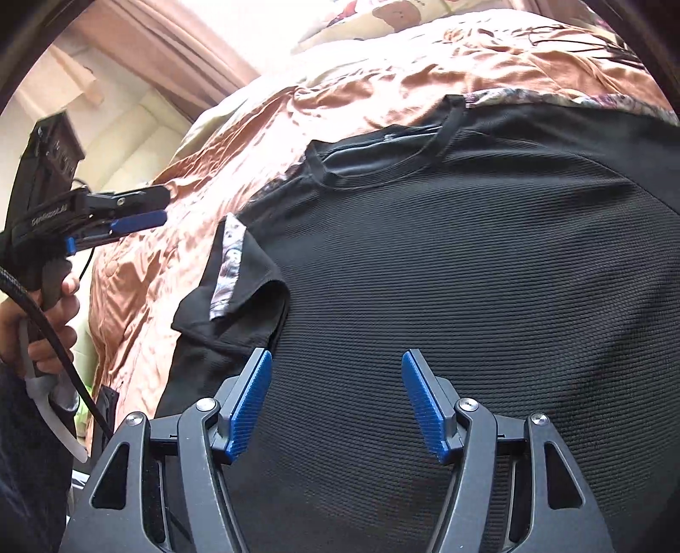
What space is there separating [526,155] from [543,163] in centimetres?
1.6

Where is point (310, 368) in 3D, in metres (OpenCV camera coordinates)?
(-0.017, 0.051, 0.162)

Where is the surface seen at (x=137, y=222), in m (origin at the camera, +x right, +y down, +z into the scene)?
(-0.166, -0.054, 0.170)

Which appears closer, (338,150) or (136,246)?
(338,150)

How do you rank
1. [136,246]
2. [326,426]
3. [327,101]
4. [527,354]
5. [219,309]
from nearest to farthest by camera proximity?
1. [527,354]
2. [326,426]
3. [219,309]
4. [327,101]
5. [136,246]

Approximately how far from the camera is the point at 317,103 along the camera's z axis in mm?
446

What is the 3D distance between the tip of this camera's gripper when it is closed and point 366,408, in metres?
0.031

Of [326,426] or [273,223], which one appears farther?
[273,223]

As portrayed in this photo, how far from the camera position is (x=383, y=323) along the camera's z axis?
5.96 inches

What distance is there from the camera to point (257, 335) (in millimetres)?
208

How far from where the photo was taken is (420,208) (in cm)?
17.9

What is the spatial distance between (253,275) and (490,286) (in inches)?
8.07

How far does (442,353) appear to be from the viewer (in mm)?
123

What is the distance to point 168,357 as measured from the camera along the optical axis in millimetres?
315

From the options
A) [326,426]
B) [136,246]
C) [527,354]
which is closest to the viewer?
[527,354]

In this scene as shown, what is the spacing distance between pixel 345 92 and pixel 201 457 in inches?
20.95

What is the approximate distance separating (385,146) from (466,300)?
0.596 ft

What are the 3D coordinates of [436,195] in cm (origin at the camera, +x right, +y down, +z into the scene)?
(7.3, -6.7, 17.7)

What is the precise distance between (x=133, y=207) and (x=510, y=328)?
0.275 m

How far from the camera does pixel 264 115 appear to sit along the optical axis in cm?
58.4

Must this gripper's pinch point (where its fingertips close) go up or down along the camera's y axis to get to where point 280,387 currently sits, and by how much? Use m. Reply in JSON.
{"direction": "down", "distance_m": 0.030}

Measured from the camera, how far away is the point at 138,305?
54.6cm

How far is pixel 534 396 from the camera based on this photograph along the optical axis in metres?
0.086

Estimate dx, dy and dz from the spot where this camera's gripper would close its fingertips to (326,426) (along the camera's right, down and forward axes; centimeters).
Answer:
(-0.7, 4.1, 0.5)

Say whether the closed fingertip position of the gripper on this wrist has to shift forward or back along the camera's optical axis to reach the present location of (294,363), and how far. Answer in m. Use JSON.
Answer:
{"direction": "forward", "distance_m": 0.042}

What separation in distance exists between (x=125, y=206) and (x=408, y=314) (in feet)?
0.758
